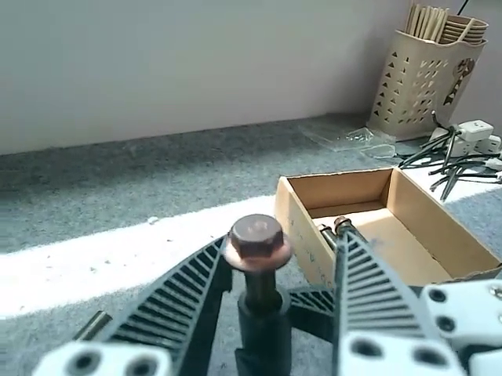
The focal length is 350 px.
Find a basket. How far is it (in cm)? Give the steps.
Location: (427, 74)
Edge pixels: (406, 139), (439, 44)
Apparent size = sqrt((439 - 406)**2 + (139 - 44)**2) = 101 px
Physical size ~ 15.5 cm
Depth = focal length * physical size / apparent size = 350 * 15.5 / 101 = 53.7 cm
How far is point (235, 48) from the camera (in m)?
0.49
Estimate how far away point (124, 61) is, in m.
0.43
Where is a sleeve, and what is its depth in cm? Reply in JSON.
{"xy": [263, 333], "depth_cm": 11.8}
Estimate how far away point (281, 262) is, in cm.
10.7
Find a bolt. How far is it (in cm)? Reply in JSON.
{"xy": [258, 239], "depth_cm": 10.5}
